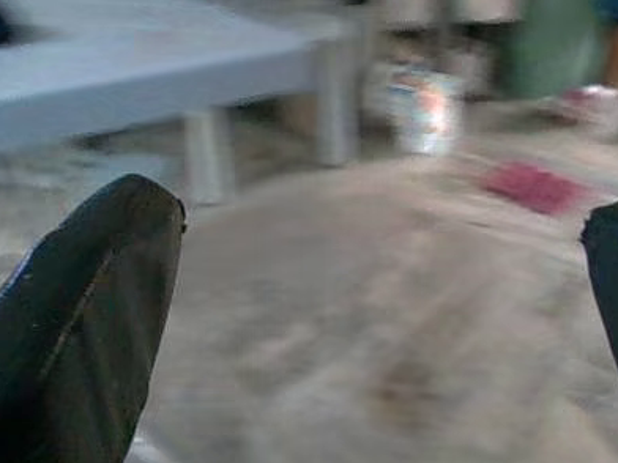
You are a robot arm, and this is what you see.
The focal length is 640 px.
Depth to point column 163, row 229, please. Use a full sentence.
The depth of point column 163, row 229 is 0.095 meters.
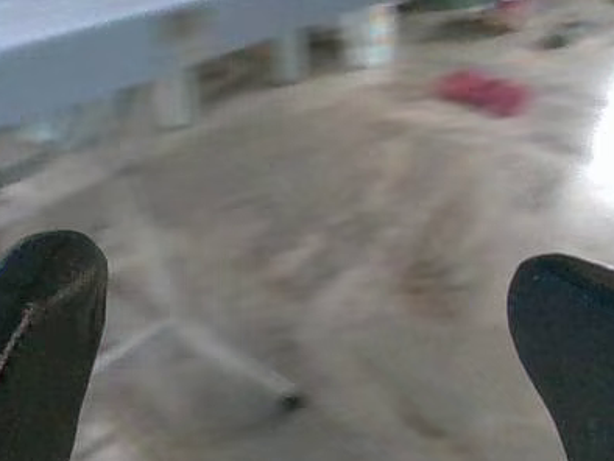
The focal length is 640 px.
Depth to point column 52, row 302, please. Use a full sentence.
The depth of point column 52, row 302 is 0.076 meters.
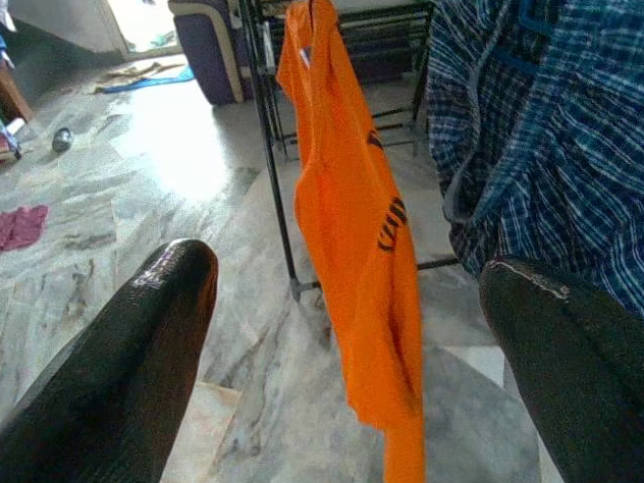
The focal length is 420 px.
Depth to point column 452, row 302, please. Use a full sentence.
The depth of point column 452, row 302 is 0.999 meters.
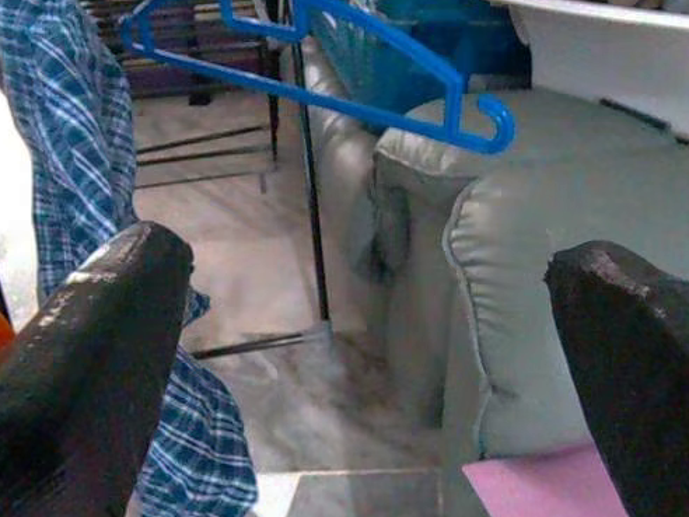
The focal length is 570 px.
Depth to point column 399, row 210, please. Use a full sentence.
The depth of point column 399, row 210 is 0.711 meters.
